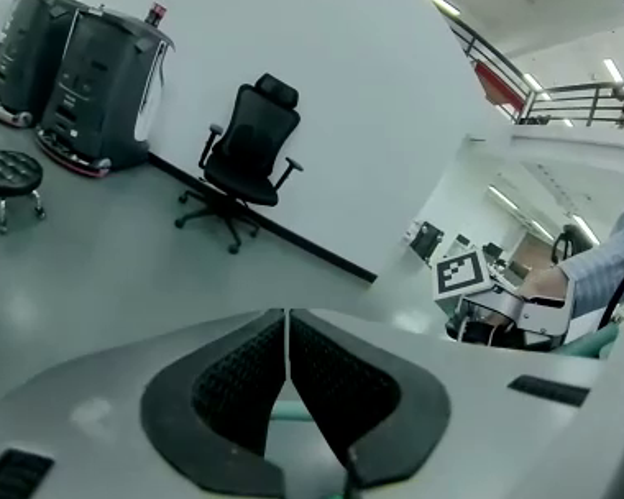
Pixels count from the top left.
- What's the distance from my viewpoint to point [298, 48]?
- Roughly 149.0 cm.
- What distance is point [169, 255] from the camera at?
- Somewhere near 124.1 cm.
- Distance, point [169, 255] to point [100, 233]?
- 38.3 cm
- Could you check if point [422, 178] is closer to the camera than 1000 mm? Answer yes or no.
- no
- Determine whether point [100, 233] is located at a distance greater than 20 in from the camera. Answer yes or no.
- yes
